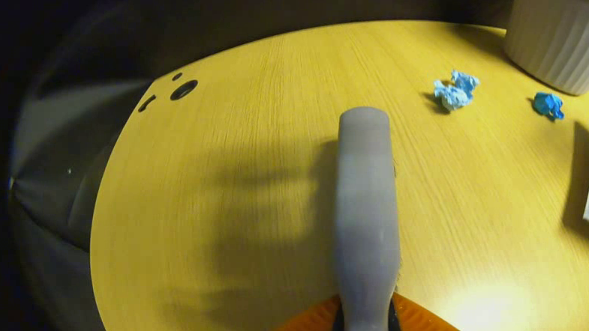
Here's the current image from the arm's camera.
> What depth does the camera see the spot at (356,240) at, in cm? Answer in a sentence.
From the lens, the spot at (356,240) is about 10.1cm away.
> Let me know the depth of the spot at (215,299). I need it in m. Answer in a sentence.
The camera is separated from the spot at (215,299) by 0.152m.
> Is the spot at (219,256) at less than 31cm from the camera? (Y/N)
Y
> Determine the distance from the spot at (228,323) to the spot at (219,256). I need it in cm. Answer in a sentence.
The real-world distance between the spot at (228,323) and the spot at (219,256) is approximately 6.0cm.
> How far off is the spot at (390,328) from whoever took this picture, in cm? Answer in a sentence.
In camera coordinates, the spot at (390,328) has a depth of 7.7cm.
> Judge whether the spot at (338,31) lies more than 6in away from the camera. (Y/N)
Y
